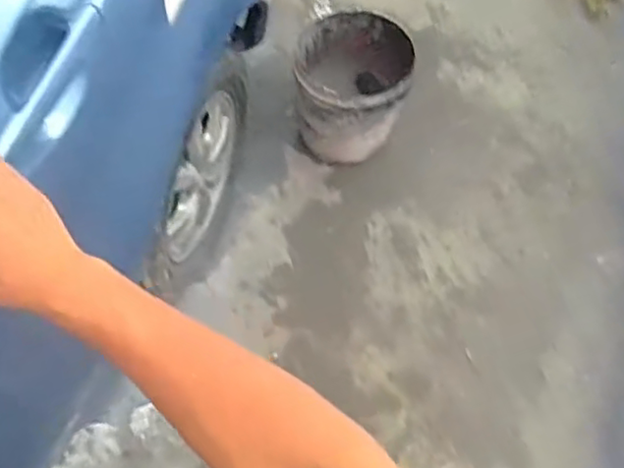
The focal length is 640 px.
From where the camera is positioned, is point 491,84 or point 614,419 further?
point 491,84

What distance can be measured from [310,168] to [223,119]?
0.43 meters

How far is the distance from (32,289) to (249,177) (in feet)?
4.61

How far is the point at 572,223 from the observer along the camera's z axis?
5.784ft

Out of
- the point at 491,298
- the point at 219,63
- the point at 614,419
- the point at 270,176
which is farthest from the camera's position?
the point at 270,176

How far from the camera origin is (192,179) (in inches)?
55.68

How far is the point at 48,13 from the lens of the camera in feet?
1.85

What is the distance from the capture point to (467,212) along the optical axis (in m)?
1.76

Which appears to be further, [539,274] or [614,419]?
[539,274]

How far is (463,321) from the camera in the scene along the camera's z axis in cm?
162.7

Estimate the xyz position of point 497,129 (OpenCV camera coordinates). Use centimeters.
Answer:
(54.5, -31.1, 188.0)

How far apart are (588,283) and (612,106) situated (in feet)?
1.76

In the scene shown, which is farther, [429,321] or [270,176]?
[270,176]

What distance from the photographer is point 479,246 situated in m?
1.73

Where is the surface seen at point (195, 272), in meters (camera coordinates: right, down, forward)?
(-0.306, 0.098, 1.664)

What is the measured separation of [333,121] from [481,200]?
47.5 cm

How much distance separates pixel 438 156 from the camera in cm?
183.7

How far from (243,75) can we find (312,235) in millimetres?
487

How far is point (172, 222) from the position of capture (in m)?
1.37

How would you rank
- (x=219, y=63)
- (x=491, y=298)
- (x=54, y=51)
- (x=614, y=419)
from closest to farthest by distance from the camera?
(x=54, y=51) < (x=219, y=63) < (x=614, y=419) < (x=491, y=298)

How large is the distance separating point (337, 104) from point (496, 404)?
808 millimetres

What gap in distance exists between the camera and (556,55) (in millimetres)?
1906

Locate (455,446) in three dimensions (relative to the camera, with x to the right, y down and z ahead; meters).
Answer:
(0.321, 0.475, 1.482)
